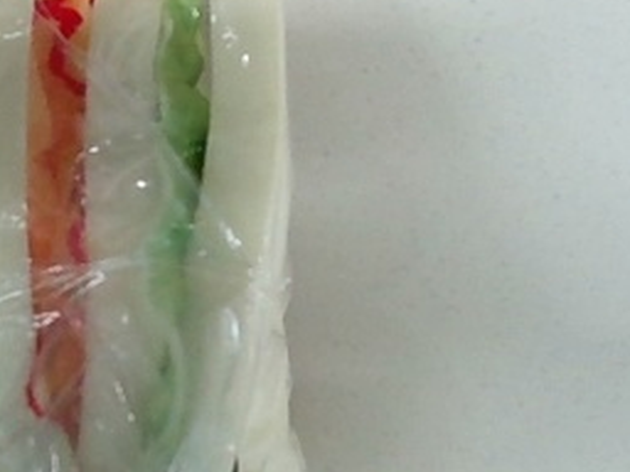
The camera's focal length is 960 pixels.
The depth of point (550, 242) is 0.204m.
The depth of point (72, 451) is 0.117m.
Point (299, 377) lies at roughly 0.216m from the camera.
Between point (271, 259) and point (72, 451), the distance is 0.038m.
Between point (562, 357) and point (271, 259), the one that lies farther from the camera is point (562, 357).
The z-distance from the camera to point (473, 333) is 0.211m.
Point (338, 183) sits 0.200m from the camera.
